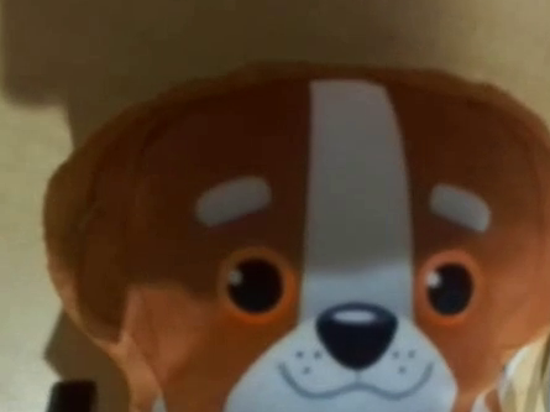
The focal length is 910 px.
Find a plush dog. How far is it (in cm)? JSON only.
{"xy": [319, 215], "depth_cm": 15.0}
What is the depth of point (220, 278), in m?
0.15
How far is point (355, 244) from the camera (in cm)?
14.9
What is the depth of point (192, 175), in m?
0.16
